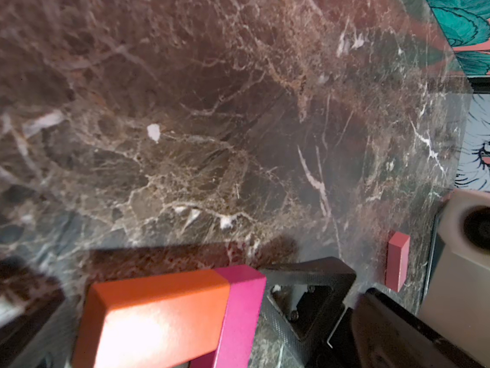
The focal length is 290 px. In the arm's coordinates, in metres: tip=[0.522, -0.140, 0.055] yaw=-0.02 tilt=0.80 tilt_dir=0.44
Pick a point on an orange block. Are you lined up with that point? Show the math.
Orange block: at (155, 330)
Spot straight below the gripper: (164, 276)
Offset right in the picture ≈ -0.008 m
Offset up in the picture ≈ -0.014 m
Picture right, in the arm's axes = (cos(yaw), sin(yaw)) = (cos(-0.02), sin(-0.02)) = (1.000, -0.020)
Picture up, in the arm's axes = (-sin(yaw), cos(yaw)) = (0.020, 1.000)
Move = offset right × picture right + offset up × picture up = -0.008 × (1.000, -0.020) + (-0.014) × (0.020, 1.000) = (-0.008, -0.014) m
Target = tip + move = (0.522, -0.140) + (-0.008, -0.014) = (0.514, -0.154) m
Length of the move = √((-0.008)² + (-0.014)²) = 0.016 m
Lined up (within 0.02 m)? 0.016 < 0.02, so yes
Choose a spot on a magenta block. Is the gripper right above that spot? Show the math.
Magenta block: at (227, 339)
Spot straight below the gripper: (164, 276)
Offset right in the picture ≈ 0.031 m
Offset up in the picture ≈ -0.039 m
Picture right, in the arm's axes = (cos(yaw), sin(yaw)) = (cos(-0.02), sin(-0.02)) = (1.000, -0.020)
Picture up, in the arm's axes = (-sin(yaw), cos(yaw)) = (0.020, 1.000)
Move = offset right × picture right + offset up × picture up = 0.031 × (1.000, -0.020) + (-0.039) × (0.020, 1.000) = (0.030, -0.040) m
Target = tip + move = (0.522, -0.140) + (0.030, -0.040) = (0.552, -0.180) m
Length of the move = √(0.030² + (-0.040)²) = 0.050 m
Lined up (within 0.02 m)? 0.050 ≥ 0.02, so no
